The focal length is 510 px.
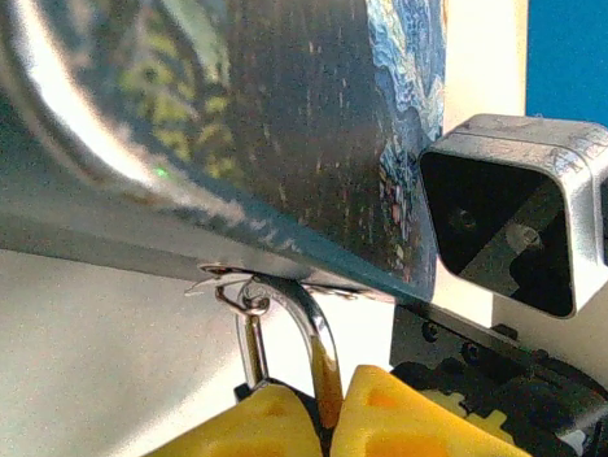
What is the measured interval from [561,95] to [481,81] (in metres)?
0.087

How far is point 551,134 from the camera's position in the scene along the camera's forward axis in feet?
0.395

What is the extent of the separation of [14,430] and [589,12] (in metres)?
0.611

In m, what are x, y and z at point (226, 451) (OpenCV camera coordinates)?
(-0.011, 0.031, 0.071)

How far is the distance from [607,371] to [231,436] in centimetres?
13.8

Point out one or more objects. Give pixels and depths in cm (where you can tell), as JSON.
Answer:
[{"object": "tin", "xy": [294, 64]}, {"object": "shackle", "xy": [316, 323], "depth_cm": 9.0}]

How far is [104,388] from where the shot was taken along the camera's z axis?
131mm

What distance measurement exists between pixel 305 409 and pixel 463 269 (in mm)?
78

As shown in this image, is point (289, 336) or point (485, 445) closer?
point (485, 445)

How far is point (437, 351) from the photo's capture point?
0.547 ft

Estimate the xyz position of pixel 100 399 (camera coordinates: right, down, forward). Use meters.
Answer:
(-0.051, 0.043, 0.130)

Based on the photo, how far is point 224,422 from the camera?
76 mm

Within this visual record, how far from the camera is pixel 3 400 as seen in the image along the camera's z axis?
104 mm

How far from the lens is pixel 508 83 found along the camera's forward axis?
556 mm

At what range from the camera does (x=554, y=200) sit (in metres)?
0.109

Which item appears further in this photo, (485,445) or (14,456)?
(14,456)

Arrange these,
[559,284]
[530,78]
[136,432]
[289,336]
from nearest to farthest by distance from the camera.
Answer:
[559,284] < [136,432] < [289,336] < [530,78]

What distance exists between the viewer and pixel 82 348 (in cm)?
12.3
